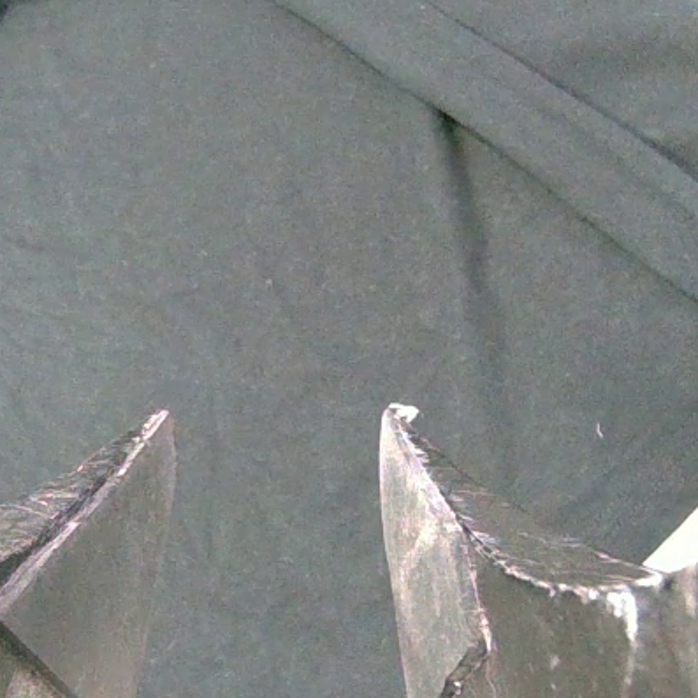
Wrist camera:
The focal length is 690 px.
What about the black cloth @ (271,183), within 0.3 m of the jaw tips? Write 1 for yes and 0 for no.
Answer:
1
